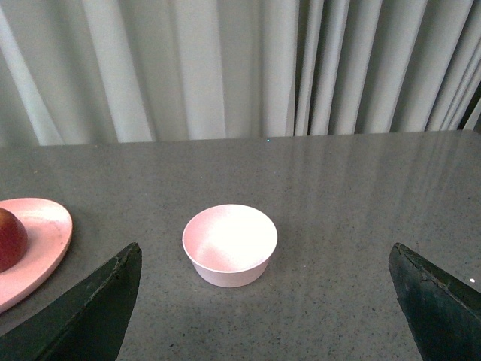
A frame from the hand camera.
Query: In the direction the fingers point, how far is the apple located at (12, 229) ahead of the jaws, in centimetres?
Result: 22.2 cm
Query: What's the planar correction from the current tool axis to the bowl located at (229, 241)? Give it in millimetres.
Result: left by 25 mm; down by 219 mm
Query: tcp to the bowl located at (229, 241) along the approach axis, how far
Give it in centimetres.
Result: 25.9 cm
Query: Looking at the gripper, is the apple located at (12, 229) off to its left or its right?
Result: left
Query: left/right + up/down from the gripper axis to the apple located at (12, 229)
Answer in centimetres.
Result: left by 30.1 cm; down by 17.1 cm
